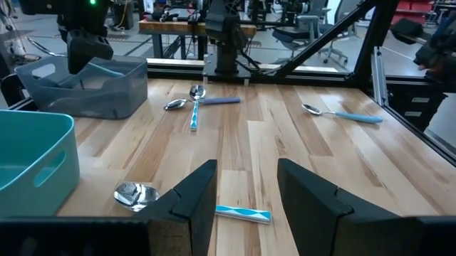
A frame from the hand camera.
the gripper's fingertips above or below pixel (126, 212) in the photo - Above.
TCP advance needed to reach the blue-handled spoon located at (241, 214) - 0.110 m.
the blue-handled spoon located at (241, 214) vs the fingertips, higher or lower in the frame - Lower.
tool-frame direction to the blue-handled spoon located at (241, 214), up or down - Down.
